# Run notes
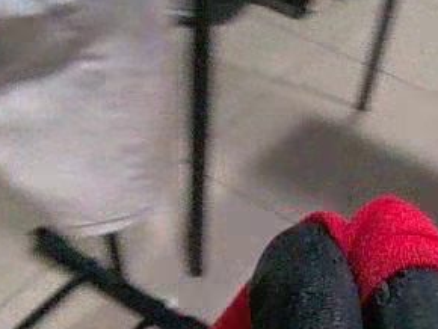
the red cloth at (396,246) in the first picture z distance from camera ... 0.077m
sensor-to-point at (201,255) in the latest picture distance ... 1.041m
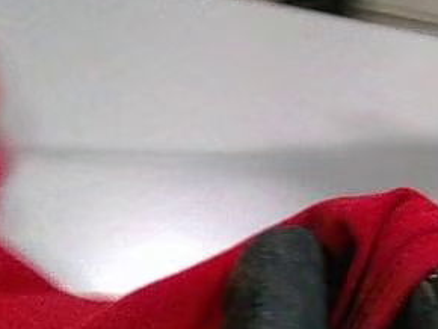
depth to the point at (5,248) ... 0.256m
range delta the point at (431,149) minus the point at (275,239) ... 0.312m
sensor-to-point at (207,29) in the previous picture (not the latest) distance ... 0.727m
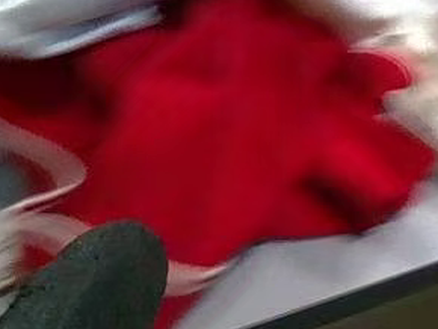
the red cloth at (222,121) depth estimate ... 0.259m
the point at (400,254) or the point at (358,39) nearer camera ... The point at (400,254)
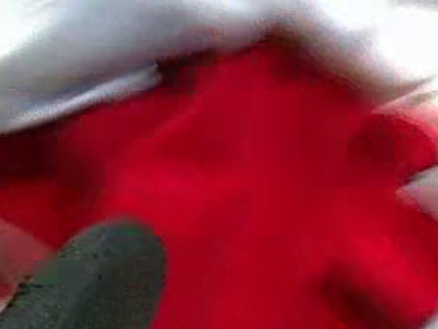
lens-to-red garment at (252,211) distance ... 0.206m
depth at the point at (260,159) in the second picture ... 0.387m
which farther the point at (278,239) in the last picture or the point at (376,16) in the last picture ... The point at (376,16) in the last picture
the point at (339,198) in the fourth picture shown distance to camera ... 0.249m
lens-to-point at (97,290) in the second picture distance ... 0.288m
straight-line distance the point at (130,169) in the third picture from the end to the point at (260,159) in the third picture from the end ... 0.079m
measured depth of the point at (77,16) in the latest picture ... 0.208m
